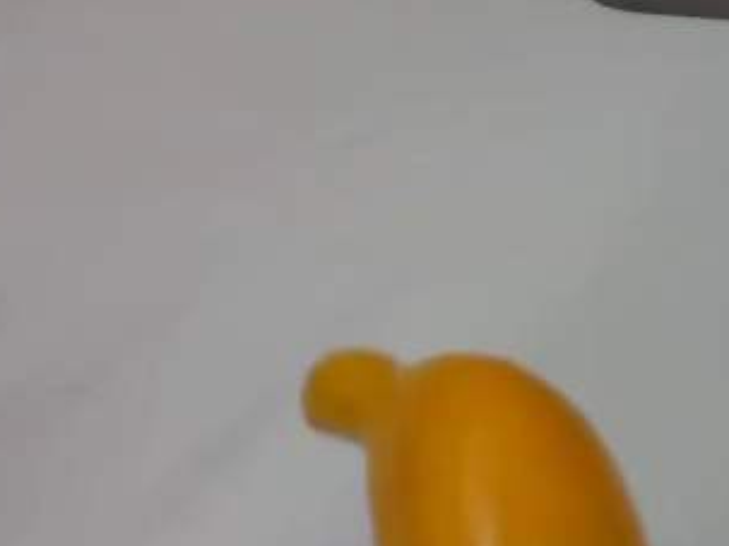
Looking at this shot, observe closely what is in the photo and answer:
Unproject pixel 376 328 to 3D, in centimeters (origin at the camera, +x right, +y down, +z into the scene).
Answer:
(0.3, 1.6, 41.7)

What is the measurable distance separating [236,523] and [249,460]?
0.079 ft

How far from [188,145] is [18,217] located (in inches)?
2.58

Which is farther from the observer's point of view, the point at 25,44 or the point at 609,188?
the point at 25,44

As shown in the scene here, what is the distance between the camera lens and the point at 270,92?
56.5cm

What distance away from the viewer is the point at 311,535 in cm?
34.9

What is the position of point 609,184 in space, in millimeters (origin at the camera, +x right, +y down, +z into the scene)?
(76, -28, 451)

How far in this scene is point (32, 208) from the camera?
20.99 inches

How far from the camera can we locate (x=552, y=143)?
0.480m

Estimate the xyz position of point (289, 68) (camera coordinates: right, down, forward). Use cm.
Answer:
(-2.8, -7.9, 57.9)

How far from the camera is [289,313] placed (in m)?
0.434

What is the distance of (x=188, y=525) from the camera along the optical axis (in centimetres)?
36.3

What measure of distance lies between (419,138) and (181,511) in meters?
0.185

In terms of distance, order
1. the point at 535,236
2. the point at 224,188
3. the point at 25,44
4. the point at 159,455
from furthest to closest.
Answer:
the point at 25,44, the point at 224,188, the point at 535,236, the point at 159,455

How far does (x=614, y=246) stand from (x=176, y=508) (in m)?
0.147

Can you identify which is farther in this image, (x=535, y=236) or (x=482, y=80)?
(x=482, y=80)

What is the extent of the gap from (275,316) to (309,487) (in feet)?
0.271

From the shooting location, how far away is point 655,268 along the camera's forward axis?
407mm

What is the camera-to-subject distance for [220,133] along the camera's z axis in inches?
21.56

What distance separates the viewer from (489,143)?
0.491 m

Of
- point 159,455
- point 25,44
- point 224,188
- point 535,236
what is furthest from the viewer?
point 25,44

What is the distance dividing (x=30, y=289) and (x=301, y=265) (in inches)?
3.64
